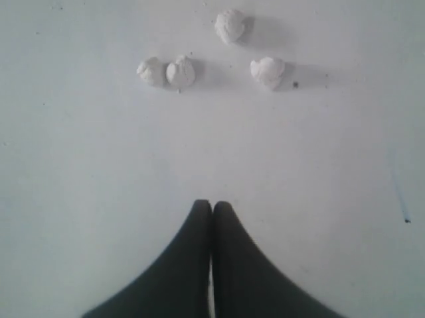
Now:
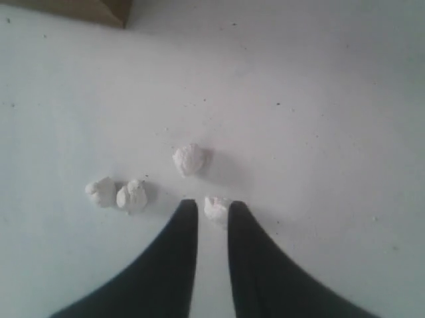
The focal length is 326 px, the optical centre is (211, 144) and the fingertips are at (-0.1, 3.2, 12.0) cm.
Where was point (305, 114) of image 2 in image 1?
out of view
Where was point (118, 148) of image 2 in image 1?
[161, 29]
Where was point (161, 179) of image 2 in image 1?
[205, 54]
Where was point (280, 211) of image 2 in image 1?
[327, 63]
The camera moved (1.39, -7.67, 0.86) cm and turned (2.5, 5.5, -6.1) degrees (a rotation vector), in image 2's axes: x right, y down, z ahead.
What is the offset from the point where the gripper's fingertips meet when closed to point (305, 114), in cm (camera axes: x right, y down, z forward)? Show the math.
Same point in image 1: out of view, so can't triangulate
Depth ≈ 20.8 cm
Right of the camera = (x - centre x) × depth / focal length = (305 - 211) × 20.8 / 326 = 6.0 cm
Down from the camera = (y - centre y) × depth / focal length = (114 - 144) × 20.8 / 326 = -1.9 cm
Offset = (right, down, depth) - fingertips = (6.0, -1.9, 20.8) - (-0.1, 3.2, 12.0) = (6.1, -5.1, 8.8) cm
Would closing now pinch that exact spot? no
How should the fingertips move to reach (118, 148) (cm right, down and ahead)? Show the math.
Same point in image 1: (161, 29)
Lens distortion: small
With the camera's turn undone = (161, 29) rotated by (-2.5, -5.5, 6.1) degrees = (141, 37)
Shift in y = 37 - 148 = -111 px
Pixels from centre = 37 - 144 = -107 px
Depth = (focal length × move down - pixels from centre × move ahead) / shift = (326 × (-7.67) - (-107) × 0.86) / (-111) = (-2500.42 - (-92.02)) / (-111) = -2408.4 / (-111) = 21.7 cm
Right of the camera = (x - centre x) × depth / focal length = (118 - 211) × 21.7 / 326 = -6.2 cm
Down from the camera = (y - centre y) × depth / focal length = (148 - 144) × 21.7 / 326 = 0.3 cm
Offset = (right, down, depth) - fingertips = (-6.2, 0.3, 21.7) - (-0.1, 3.2, 12.0) = (-6.1, -2.9, 9.7) cm
Would closing now pinch that exact spot? no
